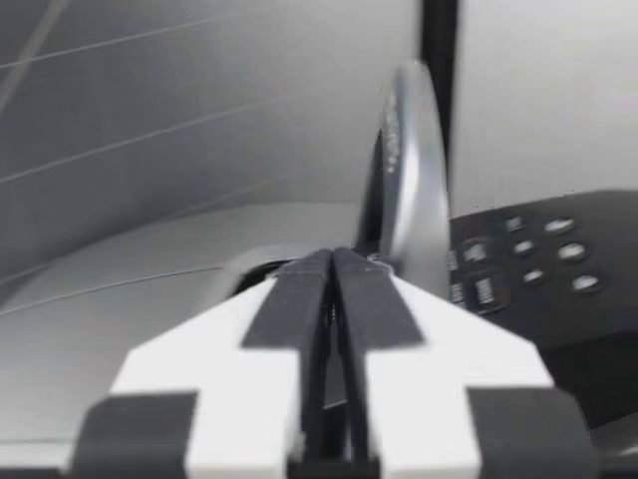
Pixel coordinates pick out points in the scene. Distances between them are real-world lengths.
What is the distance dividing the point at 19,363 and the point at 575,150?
1.453ft

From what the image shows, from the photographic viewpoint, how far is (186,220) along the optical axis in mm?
320

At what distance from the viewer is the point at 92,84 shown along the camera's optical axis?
28.2 centimetres

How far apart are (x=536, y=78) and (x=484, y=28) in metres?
0.07

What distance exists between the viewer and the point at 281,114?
1.149 feet

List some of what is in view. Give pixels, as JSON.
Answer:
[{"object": "silver lid", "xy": [409, 180]}]

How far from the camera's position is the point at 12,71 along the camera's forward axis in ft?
0.85

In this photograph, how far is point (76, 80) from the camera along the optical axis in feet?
0.91

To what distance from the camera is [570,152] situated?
52.0cm

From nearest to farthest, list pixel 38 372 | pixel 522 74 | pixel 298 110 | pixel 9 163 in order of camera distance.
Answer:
1. pixel 38 372
2. pixel 9 163
3. pixel 298 110
4. pixel 522 74

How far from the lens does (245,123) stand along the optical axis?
339 millimetres

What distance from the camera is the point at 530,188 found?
51.0 cm

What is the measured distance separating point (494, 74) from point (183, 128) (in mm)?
220

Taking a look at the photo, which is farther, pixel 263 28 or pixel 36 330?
pixel 263 28

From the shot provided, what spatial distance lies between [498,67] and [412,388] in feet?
1.31

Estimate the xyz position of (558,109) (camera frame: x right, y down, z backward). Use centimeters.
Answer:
(16.8, -9.7, -48.6)

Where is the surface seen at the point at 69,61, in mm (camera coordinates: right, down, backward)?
(-115, -75, -272)

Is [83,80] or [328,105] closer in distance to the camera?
[83,80]
